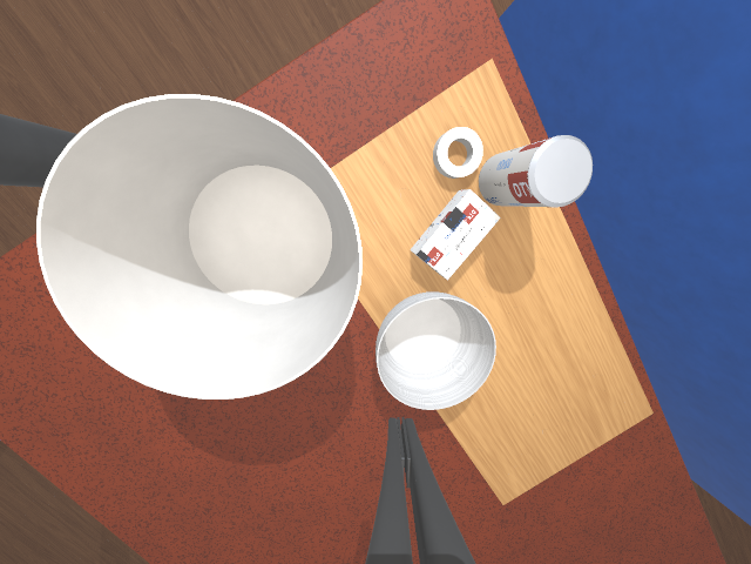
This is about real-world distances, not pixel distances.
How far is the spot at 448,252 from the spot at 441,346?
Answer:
approx. 15 centimeters
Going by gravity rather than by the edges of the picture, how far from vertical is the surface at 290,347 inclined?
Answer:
approx. 8 degrees
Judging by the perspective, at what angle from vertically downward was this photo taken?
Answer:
approx. 15 degrees
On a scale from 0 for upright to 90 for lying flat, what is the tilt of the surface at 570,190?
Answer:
approx. 89 degrees
